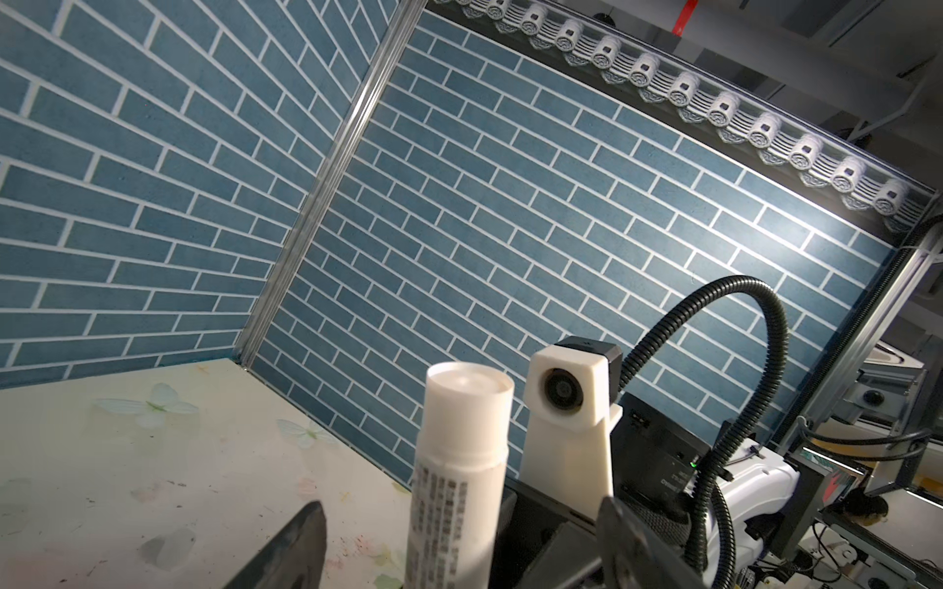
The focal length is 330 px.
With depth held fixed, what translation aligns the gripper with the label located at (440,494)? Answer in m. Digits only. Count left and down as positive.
[0.004, -0.013]

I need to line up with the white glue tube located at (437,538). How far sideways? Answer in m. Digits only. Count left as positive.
0.005

